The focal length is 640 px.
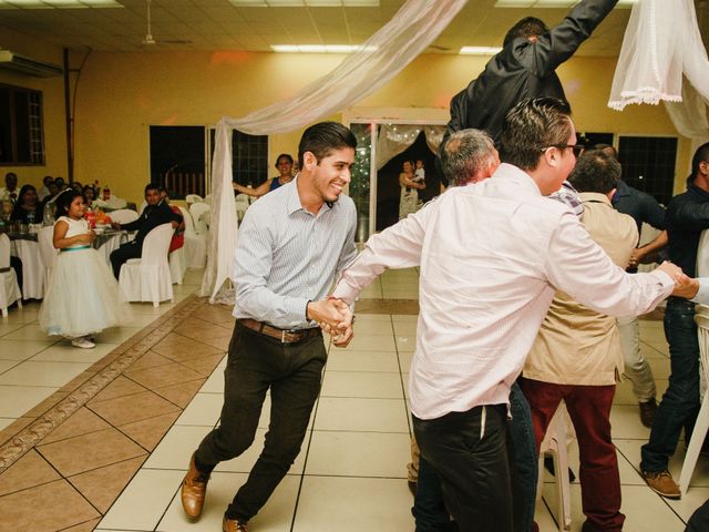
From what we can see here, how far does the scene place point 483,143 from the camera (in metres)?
2.29

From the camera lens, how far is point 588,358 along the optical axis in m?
2.20

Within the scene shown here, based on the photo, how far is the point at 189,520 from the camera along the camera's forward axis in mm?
2533

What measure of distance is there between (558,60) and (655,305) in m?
1.06

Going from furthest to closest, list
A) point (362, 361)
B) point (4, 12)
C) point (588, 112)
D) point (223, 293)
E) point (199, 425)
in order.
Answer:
point (588, 112), point (4, 12), point (223, 293), point (362, 361), point (199, 425)

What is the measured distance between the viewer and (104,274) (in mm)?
5059

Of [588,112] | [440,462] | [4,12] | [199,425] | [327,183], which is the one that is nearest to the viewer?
[440,462]

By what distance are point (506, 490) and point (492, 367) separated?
31cm

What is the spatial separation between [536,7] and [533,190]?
7539mm

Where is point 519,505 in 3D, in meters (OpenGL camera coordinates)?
(0.45, -0.66, -1.74)

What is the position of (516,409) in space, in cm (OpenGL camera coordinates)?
(48, -42, -188)

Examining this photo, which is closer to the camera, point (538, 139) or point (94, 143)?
point (538, 139)

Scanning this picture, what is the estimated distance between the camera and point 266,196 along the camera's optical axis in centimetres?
226

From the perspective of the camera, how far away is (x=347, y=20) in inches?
355

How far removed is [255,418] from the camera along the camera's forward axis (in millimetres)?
2303

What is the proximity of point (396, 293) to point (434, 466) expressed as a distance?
5905 millimetres

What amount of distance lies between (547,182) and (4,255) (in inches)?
215

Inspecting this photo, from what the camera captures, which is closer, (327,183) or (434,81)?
(327,183)

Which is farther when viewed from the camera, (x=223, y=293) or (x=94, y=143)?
(x=94, y=143)

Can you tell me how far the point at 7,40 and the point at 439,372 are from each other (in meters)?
10.7

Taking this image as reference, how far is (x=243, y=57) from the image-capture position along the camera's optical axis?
11539 mm

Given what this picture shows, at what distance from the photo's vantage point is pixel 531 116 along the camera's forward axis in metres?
1.68

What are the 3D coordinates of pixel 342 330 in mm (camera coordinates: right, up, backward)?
(-35, -194, -1907)
